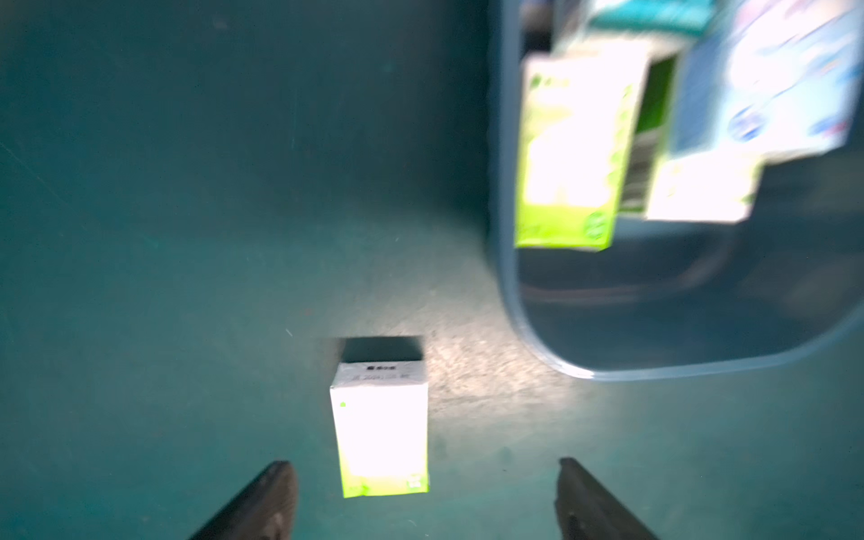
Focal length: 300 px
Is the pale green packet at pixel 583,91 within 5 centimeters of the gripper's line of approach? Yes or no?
No
